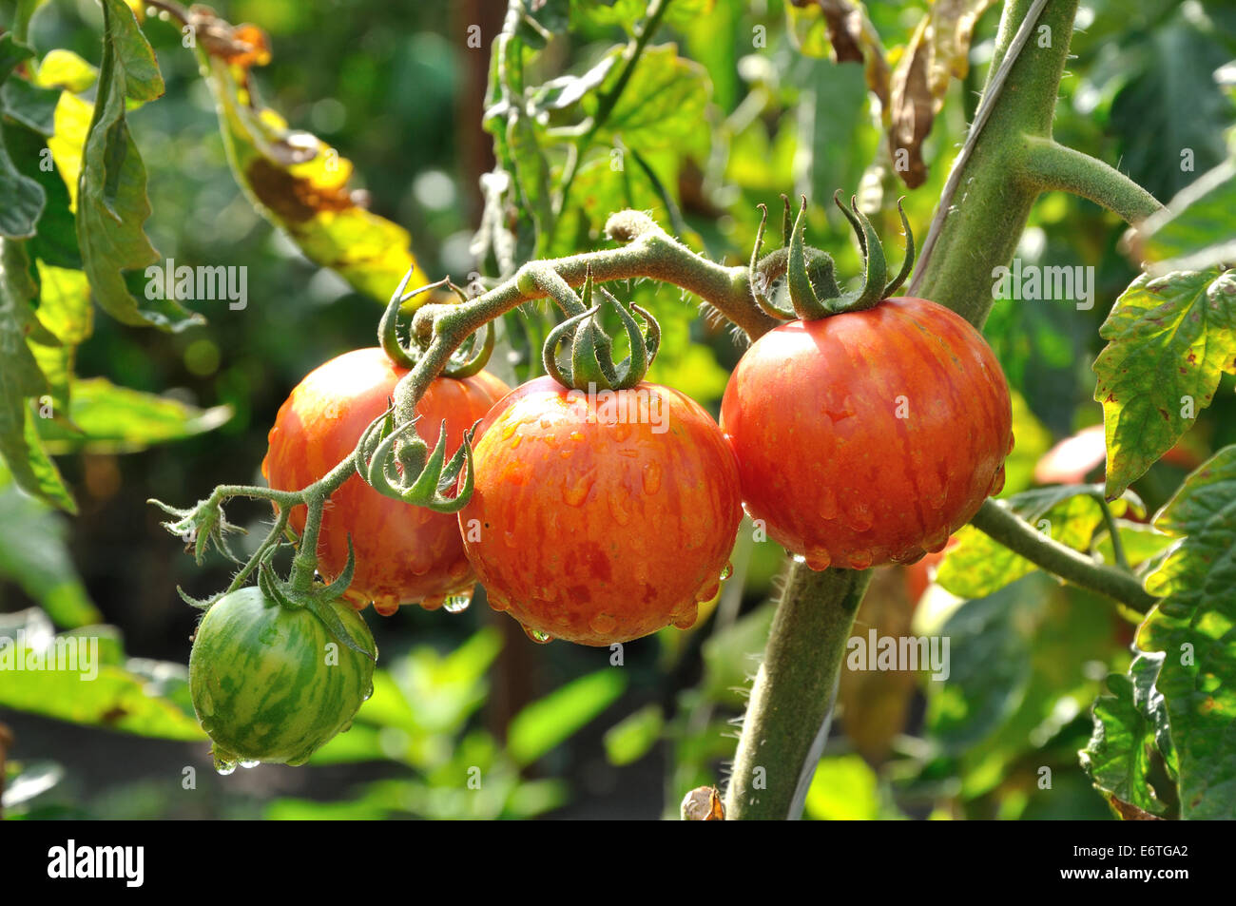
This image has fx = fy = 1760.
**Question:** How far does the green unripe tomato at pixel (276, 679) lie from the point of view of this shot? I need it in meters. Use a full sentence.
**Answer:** The green unripe tomato at pixel (276, 679) appears at a camera distance of 0.335 m.

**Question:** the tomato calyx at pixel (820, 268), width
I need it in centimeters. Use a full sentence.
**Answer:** For the tomato calyx at pixel (820, 268), the width is 3.2 cm.

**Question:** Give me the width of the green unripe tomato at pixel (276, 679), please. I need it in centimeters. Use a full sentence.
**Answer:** The span of the green unripe tomato at pixel (276, 679) from edge to edge is 3.6 cm.

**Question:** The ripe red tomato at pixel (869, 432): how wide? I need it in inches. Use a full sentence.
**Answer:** The ripe red tomato at pixel (869, 432) has a width of 2.1 in.

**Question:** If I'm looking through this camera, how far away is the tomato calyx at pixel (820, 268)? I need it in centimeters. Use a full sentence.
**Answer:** The depth of the tomato calyx at pixel (820, 268) is 35.6 cm.

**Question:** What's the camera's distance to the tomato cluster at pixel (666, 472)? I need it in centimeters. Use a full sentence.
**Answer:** The camera sees the tomato cluster at pixel (666, 472) at a depth of 33.0 cm.

